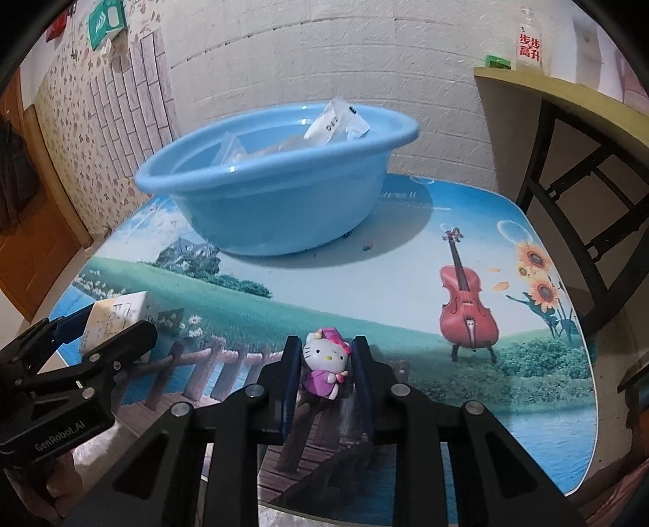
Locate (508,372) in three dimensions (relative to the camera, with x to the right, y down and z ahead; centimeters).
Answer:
(11.6, 6.0, 11.8)

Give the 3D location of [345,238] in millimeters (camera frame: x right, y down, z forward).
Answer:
(18, -34, 215)

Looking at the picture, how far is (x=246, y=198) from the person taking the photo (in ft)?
0.448

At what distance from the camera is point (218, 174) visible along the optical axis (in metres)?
0.105

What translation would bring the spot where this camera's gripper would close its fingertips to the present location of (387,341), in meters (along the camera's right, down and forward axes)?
(0.037, 0.002, 0.015)

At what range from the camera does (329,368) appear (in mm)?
111

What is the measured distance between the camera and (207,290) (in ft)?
0.602

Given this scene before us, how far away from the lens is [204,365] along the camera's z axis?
138mm

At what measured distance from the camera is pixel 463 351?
0.134 meters

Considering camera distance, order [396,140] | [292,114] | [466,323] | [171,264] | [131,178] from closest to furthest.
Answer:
1. [396,140]
2. [466,323]
3. [171,264]
4. [292,114]
5. [131,178]

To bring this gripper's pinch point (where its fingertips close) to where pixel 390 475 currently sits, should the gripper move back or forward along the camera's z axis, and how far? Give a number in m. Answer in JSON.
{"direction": "back", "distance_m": 0.039}

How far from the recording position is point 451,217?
0.768ft

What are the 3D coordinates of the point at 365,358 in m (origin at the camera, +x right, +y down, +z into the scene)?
(0.017, 0.034, 0.099)

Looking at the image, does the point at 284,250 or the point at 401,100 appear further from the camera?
the point at 401,100

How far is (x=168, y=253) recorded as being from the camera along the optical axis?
224mm

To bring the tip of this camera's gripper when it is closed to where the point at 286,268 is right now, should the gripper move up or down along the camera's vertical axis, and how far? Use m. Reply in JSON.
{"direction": "up", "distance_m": 0.044}

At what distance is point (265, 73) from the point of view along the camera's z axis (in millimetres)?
484

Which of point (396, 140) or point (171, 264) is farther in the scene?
point (171, 264)

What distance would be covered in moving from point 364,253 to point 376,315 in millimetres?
61

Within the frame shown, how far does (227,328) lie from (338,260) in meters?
0.099

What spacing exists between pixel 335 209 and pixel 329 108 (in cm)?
13.8

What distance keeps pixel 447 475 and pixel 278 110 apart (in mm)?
398

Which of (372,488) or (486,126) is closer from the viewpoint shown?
(372,488)

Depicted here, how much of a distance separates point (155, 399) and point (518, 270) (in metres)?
0.303

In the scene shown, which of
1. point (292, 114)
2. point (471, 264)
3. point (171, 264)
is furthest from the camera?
point (292, 114)

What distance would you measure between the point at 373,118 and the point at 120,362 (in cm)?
30.8

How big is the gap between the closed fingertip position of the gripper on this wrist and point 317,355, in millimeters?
17
